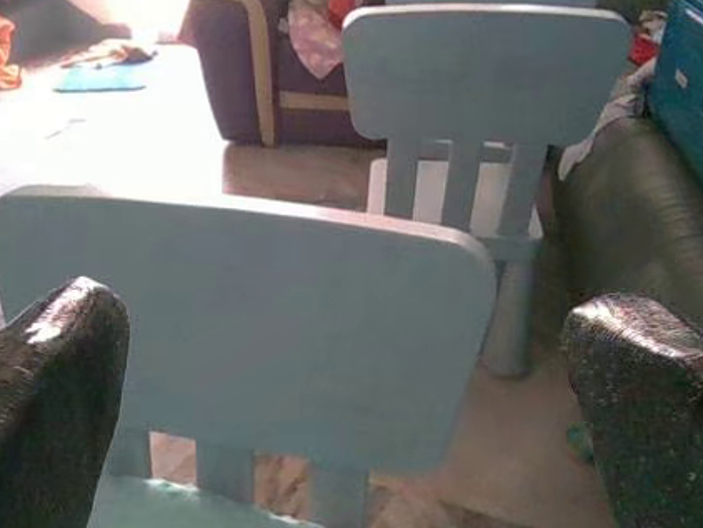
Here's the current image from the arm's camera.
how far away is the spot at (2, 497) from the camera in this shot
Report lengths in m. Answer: ~0.060 m
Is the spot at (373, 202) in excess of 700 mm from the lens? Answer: yes
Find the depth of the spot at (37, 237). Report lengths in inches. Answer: ~18.5 in
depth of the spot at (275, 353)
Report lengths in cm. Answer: ~48.0 cm
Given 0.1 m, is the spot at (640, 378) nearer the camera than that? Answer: yes
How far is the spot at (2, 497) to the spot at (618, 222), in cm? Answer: ~98.9 cm
